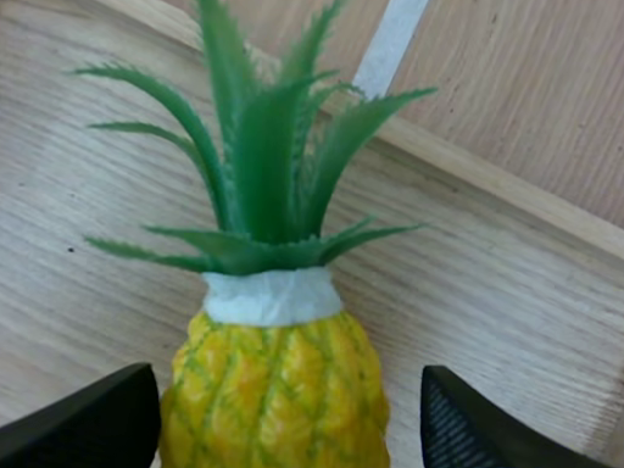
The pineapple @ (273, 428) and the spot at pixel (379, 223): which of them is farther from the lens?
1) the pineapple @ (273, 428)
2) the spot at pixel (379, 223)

2) the spot at pixel (379, 223)

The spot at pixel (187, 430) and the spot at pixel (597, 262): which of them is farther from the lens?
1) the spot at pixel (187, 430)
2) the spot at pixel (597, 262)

2) the spot at pixel (597, 262)

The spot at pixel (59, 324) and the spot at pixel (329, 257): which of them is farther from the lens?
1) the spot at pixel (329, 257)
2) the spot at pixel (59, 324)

2) the spot at pixel (59, 324)

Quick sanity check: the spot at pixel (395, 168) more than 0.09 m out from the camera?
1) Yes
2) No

1) Yes

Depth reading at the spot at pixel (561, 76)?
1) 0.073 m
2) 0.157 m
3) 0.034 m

2) 0.157 m

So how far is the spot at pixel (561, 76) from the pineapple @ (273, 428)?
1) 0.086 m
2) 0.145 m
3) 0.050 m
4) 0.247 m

2) 0.145 m

